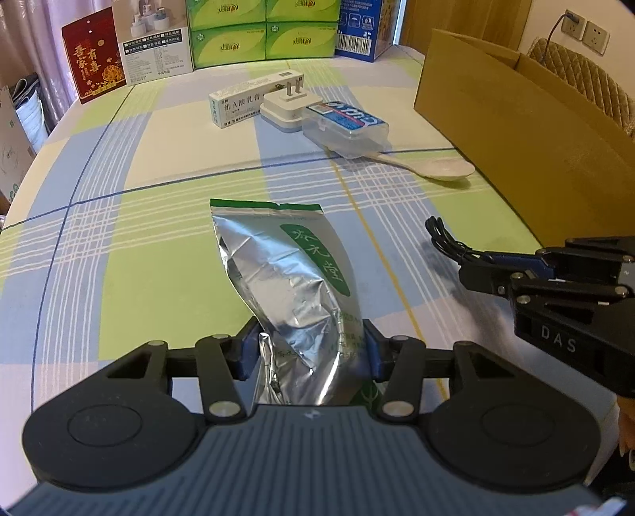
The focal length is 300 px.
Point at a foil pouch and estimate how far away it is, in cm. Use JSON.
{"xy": [286, 278], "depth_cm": 13.5}
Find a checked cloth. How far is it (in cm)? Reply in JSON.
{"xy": [159, 238], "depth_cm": 21.8}
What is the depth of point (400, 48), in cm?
58.5
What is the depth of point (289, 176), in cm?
26.9
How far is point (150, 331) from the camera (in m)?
0.172
